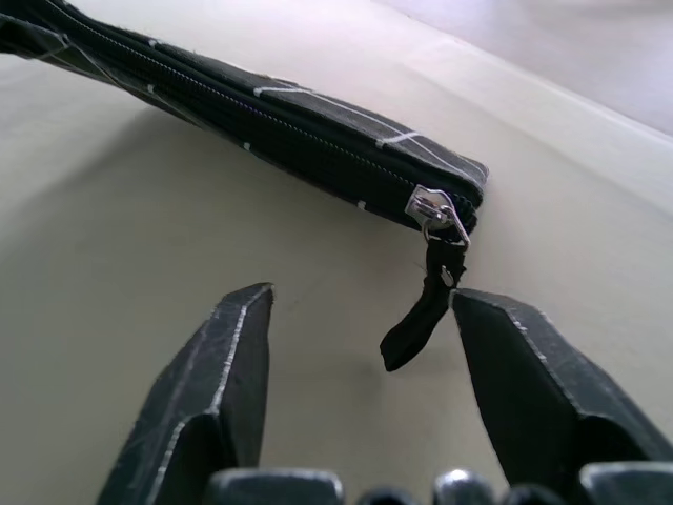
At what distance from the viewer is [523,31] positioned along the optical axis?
268 millimetres

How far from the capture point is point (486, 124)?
21.3 centimetres

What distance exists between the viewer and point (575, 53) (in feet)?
0.820

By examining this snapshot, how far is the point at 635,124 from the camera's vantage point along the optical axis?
8.19 inches

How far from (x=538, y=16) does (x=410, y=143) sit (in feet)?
0.742

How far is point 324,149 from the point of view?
124mm

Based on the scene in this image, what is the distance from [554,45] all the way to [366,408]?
0.260 metres

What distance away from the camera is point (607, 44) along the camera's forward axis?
9.98 inches

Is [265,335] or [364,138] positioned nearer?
[265,335]

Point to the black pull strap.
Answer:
(423,317)

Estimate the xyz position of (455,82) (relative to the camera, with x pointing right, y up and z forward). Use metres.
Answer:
(0.072, 0.098, 0.237)

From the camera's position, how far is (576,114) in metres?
0.215

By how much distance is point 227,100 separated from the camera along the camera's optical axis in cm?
13.9

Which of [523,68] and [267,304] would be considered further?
[523,68]

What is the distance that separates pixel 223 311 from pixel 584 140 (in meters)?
0.204

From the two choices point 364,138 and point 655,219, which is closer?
point 364,138

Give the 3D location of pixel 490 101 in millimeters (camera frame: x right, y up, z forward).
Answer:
(87, 83, 225)

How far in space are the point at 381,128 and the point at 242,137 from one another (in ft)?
0.153
